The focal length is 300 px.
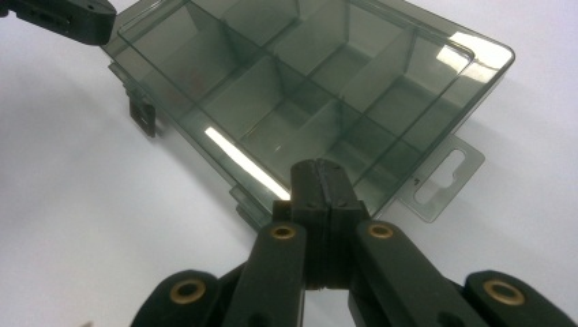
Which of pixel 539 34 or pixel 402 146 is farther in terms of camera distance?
pixel 539 34

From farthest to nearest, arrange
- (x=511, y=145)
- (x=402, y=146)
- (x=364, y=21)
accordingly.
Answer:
(x=364, y=21) > (x=511, y=145) > (x=402, y=146)

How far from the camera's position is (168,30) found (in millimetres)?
209

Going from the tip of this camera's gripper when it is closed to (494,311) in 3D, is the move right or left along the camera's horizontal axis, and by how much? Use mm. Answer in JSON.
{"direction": "right", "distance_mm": 25}

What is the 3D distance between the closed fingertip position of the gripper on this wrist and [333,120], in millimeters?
56

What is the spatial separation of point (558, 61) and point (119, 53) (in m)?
0.278

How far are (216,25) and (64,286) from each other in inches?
7.12

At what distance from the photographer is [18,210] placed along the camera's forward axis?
197 mm

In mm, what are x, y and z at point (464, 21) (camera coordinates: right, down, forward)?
(125, -101, 209)

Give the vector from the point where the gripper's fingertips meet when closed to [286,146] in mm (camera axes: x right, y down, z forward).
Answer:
(-10, -15, 28)

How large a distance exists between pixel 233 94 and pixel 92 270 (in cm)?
13.2

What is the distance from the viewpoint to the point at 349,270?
7.5 centimetres

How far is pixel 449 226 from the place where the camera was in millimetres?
153

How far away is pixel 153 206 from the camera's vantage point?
0.184 m

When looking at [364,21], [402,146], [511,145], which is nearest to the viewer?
[402,146]

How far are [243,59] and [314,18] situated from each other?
56mm

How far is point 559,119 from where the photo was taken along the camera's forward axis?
0.169 meters

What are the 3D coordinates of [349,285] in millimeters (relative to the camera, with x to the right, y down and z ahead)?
(15, 31, 75)

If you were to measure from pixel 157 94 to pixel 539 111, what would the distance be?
22.1 cm

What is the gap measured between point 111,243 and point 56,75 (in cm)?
16.8

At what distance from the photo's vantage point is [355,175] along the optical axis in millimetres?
169

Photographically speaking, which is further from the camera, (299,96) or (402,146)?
(299,96)

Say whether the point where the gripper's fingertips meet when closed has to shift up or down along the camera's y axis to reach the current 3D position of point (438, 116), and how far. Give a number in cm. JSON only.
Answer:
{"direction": "up", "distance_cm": 2.8}

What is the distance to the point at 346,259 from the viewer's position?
77 millimetres

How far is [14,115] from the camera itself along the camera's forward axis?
23.6 cm

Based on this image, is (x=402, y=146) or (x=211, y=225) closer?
(x=402, y=146)

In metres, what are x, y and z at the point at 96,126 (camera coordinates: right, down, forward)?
(-0.144, -0.028, 0.219)
